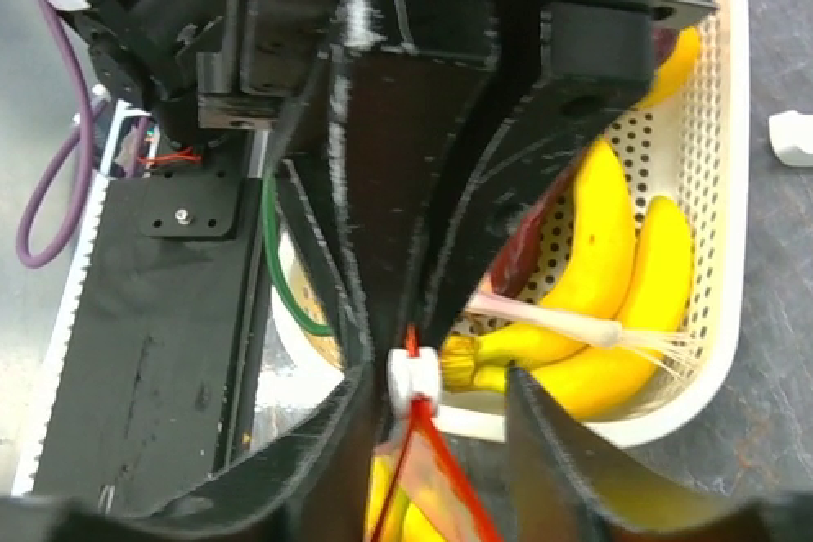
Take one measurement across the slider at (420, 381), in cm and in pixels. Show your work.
True size ~ 1.2 cm
Opposite edges: (388, 385), (440, 380)
Size in the image = sqrt((440 - 388)**2 + (385 - 380)**2) = 52 px
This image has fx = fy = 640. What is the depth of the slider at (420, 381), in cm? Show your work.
Distance from the camera = focal length * true size / size in the image = 640 * 1.2 / 52 = 14.8 cm
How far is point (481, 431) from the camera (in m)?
0.302
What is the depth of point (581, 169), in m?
0.367
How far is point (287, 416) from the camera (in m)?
0.403
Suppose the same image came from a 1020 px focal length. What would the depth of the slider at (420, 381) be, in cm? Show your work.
Distance from the camera = focal length * true size / size in the image = 1020 * 1.2 / 52 = 23.5 cm
